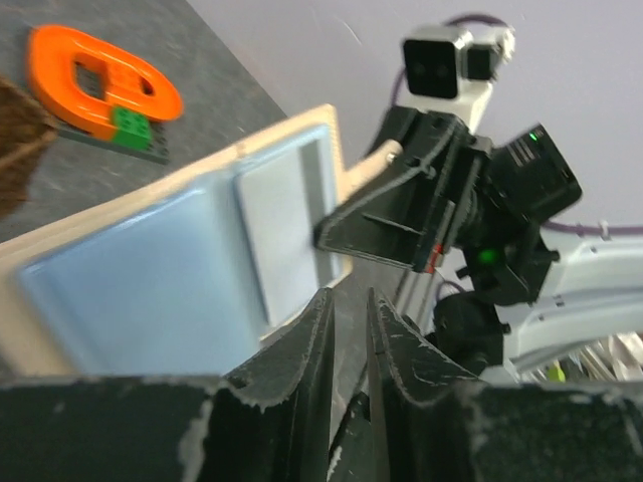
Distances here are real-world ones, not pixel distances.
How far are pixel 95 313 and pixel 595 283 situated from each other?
0.404m

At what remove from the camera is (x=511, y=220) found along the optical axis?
1.102ft

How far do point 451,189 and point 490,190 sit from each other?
0.221 ft

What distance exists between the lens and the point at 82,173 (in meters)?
0.396

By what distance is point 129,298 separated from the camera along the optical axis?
158mm

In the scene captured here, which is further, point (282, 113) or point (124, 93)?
point (282, 113)

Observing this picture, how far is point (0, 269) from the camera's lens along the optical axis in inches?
5.09

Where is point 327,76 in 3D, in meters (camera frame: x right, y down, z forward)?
(0.011, -0.276, 0.731)

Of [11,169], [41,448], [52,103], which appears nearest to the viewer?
[41,448]

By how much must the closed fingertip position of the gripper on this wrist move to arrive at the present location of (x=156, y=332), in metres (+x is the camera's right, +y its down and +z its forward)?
(-0.072, 0.016, 0.021)

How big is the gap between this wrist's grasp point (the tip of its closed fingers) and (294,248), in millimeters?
74

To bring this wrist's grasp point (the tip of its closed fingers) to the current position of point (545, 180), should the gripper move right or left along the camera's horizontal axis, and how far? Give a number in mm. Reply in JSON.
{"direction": "right", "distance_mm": 156}

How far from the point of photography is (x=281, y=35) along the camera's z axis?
0.732 metres

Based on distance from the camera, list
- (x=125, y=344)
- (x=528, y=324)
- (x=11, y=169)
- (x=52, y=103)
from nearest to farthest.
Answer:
(x=125, y=344), (x=11, y=169), (x=52, y=103), (x=528, y=324)

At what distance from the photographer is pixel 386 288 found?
2.103 feet

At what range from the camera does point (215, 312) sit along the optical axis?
0.620 feet

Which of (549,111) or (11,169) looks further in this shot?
(549,111)

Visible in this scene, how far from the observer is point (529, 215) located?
0.326m

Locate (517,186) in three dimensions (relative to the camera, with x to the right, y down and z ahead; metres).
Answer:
(0.149, -0.041, 0.317)

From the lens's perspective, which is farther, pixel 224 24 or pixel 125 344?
pixel 224 24

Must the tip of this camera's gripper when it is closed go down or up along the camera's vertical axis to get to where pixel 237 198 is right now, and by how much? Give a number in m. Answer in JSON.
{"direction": "up", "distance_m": 0.037}

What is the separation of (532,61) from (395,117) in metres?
0.455

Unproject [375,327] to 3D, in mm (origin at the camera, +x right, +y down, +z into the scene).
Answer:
(13, 21, 103)

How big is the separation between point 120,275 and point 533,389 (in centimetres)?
14.8

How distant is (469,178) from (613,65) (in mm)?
479

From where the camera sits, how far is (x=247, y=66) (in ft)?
2.507

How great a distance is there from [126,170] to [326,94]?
1.350ft
